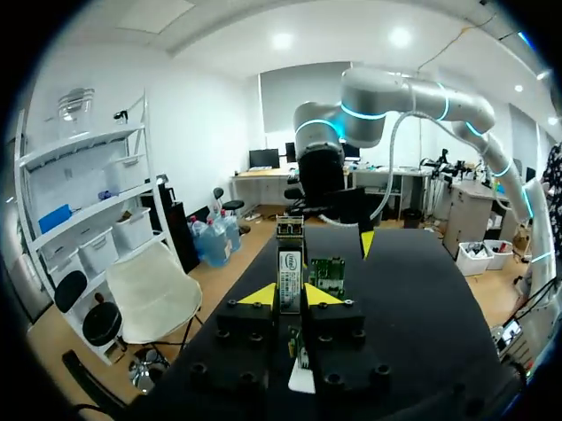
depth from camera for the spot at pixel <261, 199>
3.685 m
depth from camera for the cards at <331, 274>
0.321 m
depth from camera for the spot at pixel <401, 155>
2.419 m
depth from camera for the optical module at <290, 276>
0.098 m
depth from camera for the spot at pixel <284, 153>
3.276 m
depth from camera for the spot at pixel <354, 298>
0.388 m
